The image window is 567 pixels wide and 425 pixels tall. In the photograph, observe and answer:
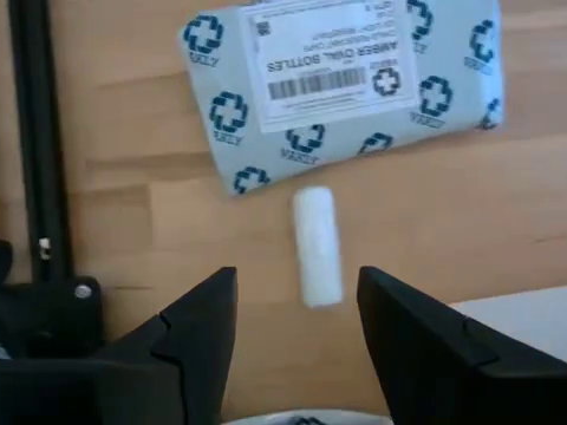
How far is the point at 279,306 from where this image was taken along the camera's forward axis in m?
0.278

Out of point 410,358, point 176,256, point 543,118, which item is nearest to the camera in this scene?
point 410,358

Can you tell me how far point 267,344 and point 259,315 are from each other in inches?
0.84

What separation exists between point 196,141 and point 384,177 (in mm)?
141

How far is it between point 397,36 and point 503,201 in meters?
0.149

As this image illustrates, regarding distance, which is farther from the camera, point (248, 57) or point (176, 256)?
point (176, 256)

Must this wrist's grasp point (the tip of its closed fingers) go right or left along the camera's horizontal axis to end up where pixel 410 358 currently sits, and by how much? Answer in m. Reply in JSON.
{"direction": "right", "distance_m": 0.021}

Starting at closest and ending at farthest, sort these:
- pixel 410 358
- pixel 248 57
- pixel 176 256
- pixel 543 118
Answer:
pixel 410 358 → pixel 248 57 → pixel 176 256 → pixel 543 118

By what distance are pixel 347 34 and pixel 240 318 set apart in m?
0.202

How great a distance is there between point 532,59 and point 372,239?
0.609ft

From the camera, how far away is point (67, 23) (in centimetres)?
26.6

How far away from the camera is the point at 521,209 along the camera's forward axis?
30.1 cm

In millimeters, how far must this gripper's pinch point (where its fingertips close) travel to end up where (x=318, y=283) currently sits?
172

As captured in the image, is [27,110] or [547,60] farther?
[547,60]

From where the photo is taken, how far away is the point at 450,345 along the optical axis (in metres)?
0.065

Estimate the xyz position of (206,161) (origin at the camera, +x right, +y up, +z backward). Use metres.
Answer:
(-0.057, 0.037, -0.275)

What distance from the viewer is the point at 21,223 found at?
253mm

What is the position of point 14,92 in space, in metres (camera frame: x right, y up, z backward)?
(-0.187, 0.084, -0.249)

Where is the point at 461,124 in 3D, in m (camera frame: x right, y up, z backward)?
(0.117, 0.058, -0.264)

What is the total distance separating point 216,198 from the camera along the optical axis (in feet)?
0.904

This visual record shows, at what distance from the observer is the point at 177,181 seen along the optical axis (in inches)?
10.72

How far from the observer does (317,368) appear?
0.279 metres

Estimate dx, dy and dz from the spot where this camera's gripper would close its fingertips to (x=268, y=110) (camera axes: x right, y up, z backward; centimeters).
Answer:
(-1.0, 8.4, -13.0)

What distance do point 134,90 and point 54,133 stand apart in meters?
0.064

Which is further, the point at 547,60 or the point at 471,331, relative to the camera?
the point at 547,60

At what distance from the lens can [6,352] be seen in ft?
0.687

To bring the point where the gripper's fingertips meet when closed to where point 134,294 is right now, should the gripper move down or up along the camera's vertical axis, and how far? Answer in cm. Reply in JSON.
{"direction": "down", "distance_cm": 3.9}
